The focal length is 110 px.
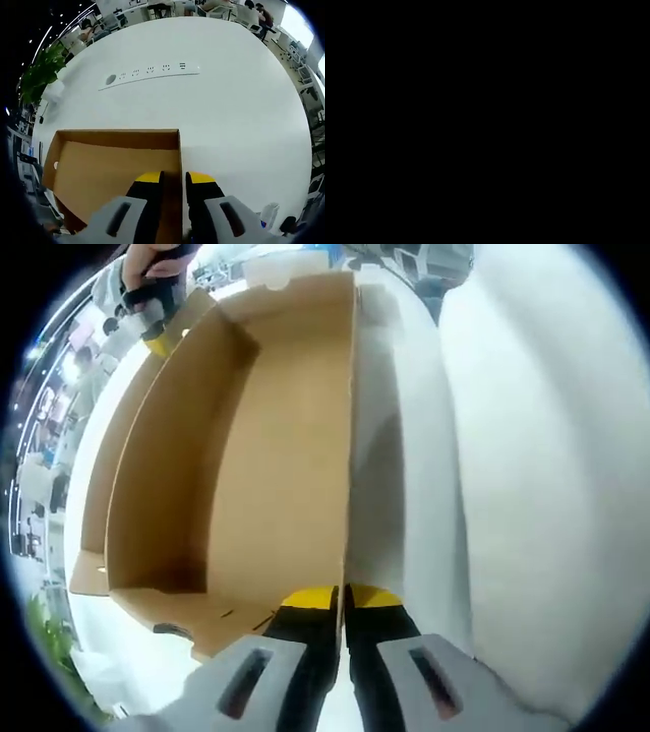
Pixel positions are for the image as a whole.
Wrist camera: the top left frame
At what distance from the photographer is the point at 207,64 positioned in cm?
24.1

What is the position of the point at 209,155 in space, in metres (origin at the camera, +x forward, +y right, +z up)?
(0.174, 0.066, -0.055)

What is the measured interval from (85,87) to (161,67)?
0.293m

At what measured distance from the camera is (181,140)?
188 mm

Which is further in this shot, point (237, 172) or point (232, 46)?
point (232, 46)

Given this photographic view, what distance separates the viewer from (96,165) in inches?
5.78

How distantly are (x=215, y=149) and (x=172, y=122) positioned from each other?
9.5 cm

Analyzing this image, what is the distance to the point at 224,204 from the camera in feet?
0.167

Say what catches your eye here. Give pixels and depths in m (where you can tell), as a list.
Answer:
- green plant (38, 69)
- brown shoe box lid (109, 167): 0.144 m

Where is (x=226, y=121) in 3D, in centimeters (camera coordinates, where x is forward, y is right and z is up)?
(18.8, 10.8, 0.5)

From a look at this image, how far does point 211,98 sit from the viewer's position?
0.207m

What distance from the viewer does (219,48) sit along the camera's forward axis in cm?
26.3

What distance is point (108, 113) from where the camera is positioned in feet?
0.752

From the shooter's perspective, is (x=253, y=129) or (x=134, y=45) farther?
(x=134, y=45)

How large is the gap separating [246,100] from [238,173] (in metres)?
0.162

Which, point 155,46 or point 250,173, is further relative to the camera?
point 155,46

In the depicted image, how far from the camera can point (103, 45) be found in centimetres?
41.1

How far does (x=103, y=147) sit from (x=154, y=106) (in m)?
0.131
